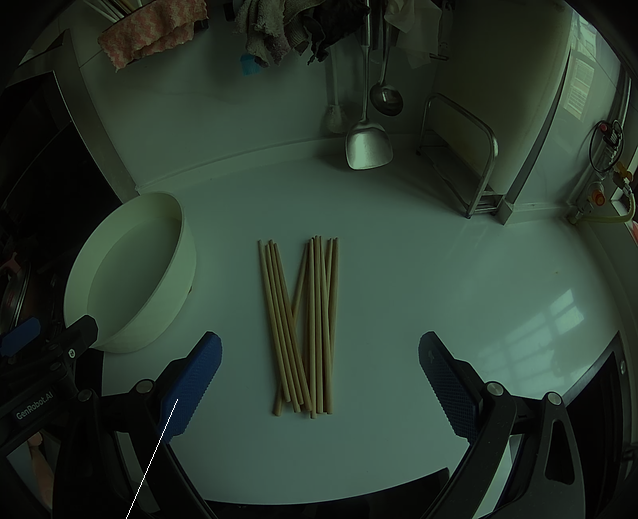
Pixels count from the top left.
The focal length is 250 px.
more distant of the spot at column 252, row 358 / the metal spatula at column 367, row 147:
the metal spatula at column 367, row 147
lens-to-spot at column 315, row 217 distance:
15.5 in
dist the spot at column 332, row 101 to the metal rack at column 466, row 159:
11.0 in
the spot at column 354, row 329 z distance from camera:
11.4 in
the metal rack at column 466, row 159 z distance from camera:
14.3 in
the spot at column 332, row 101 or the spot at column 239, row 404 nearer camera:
the spot at column 239, row 404
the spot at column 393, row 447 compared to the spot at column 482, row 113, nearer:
the spot at column 393, row 447
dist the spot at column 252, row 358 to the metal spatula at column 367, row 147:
15.6 in
